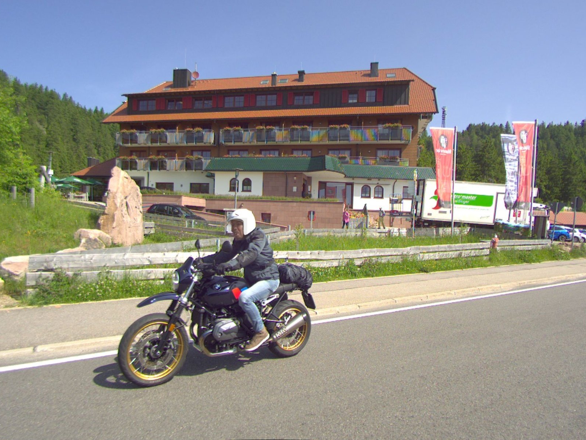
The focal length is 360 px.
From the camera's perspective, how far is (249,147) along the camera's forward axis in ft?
131

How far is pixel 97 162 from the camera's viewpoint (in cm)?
5045

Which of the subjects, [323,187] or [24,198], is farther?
[323,187]

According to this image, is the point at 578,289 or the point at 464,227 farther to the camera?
the point at 464,227

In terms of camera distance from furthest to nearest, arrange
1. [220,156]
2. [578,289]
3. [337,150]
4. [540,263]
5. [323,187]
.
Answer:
[337,150] > [323,187] > [220,156] > [540,263] > [578,289]

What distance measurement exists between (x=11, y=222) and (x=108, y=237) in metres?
2.39

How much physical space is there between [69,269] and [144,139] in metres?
37.8

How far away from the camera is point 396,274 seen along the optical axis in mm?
9807

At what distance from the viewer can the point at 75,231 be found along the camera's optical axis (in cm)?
934

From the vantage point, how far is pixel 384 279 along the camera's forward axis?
9.04 metres

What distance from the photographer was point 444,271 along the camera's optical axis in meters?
10.7

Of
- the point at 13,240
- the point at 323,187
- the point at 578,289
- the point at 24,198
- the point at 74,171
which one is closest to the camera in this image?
the point at 13,240

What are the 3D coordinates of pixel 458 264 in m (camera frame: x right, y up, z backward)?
(5.40, -1.42, -12.12)

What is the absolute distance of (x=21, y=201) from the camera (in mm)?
10170

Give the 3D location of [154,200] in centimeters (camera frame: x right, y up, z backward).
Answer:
(-1061, 149, -2710)

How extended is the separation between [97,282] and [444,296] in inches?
278

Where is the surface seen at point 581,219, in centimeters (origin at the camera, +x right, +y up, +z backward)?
(6209, 11, -8130)

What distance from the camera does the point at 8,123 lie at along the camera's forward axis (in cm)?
1264

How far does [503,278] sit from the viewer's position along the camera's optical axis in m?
10.2

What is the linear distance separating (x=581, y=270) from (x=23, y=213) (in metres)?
17.8

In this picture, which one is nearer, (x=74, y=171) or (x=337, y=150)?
(x=337, y=150)

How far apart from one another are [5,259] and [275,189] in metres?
26.9

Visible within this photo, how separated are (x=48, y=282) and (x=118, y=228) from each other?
16.4 ft
